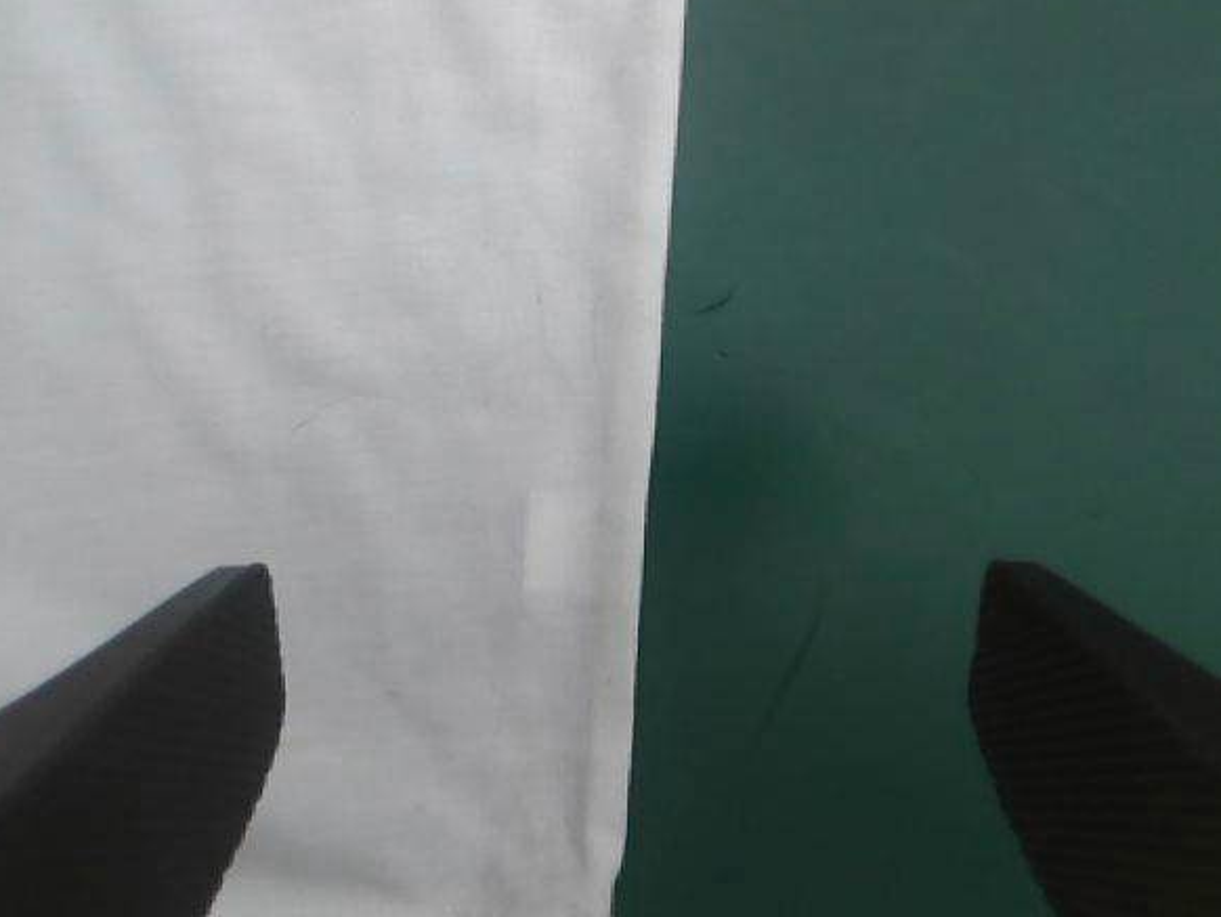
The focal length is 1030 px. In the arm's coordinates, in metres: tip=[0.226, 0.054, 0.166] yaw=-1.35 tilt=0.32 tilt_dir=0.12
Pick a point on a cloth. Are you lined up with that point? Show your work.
Cloth: pixel (305, 183)
Spot straight below the gripper: (599, 506)
Offset right in the picture ≈ -0.058 m
Offset up in the picture ≈ 0.062 m
Picture right, in the arm's axes = (cos(yaw), sin(yaw)) = (cos(-1.35), sin(-1.35)) = (0.219, -0.976)
Picture up, in the arm's axes = (-sin(yaw), cos(yaw)) = (0.976, 0.219)
Move = offset right × picture right + offset up × picture up = -0.058 × (0.219, -0.976) + 0.062 × (0.976, 0.219) = (0.048, 0.070) m
New position = tip + move = (0.226, 0.054) + (0.048, 0.070) = (0.274, 0.124) m
Length of the move = √(0.048² + 0.070²) = 0.085 m
Lined up (within 0.02 m)? 0.085 ≥ 0.02, so no
